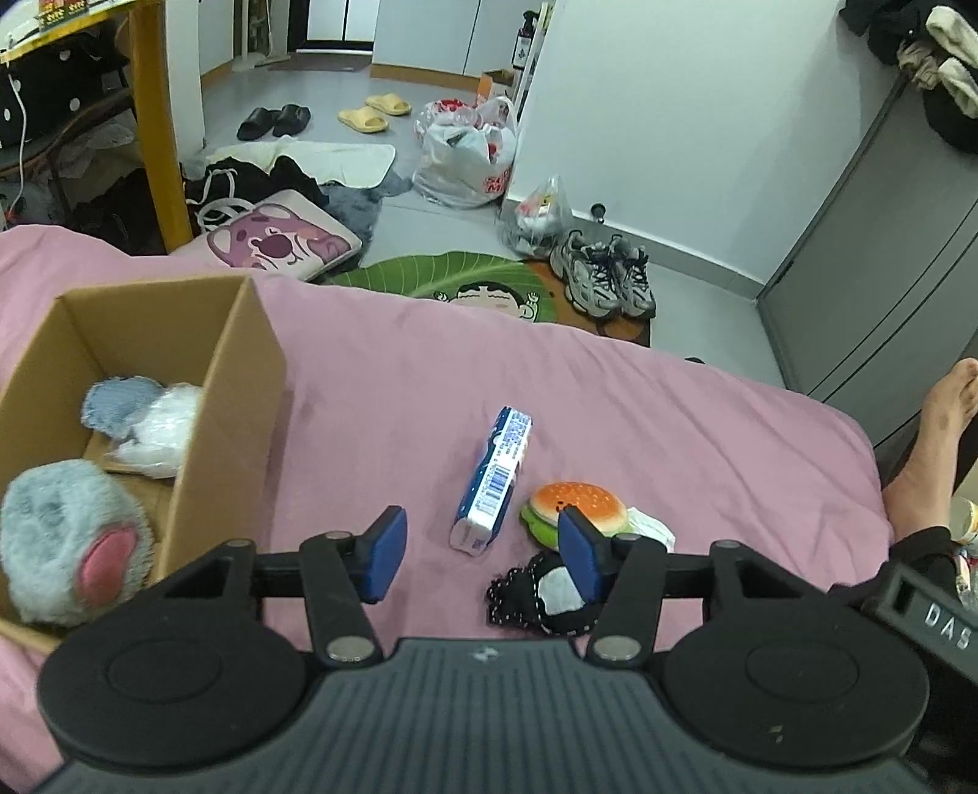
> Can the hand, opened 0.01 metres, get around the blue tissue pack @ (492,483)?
No
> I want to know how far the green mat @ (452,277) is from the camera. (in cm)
Estimated at 104.5 centimetres.
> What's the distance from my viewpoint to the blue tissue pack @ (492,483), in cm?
It's roughly 22.9 centimetres from the lens.
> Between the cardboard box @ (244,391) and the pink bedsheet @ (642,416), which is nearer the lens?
I'd say the cardboard box.
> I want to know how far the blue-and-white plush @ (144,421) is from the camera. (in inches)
Looks like 7.8 inches.
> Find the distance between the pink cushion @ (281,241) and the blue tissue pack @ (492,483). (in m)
About 0.874 metres, straight-line.
